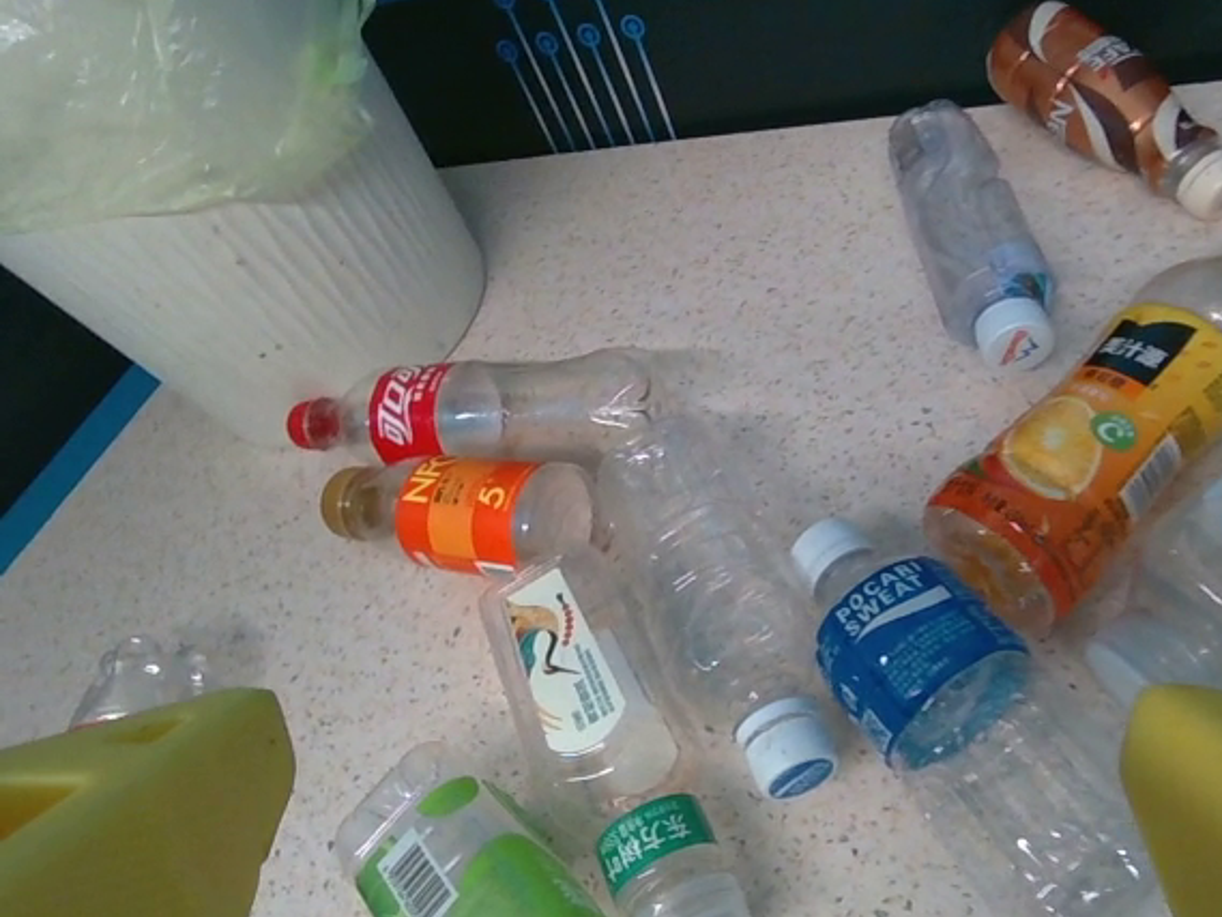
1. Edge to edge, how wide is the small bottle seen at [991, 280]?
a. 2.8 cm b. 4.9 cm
b
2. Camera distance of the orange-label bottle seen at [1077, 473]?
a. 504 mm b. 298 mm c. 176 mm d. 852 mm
b
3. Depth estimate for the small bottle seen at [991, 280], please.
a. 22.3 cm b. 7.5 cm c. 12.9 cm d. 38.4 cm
d
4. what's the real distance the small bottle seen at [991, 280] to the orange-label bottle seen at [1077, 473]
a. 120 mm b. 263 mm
a
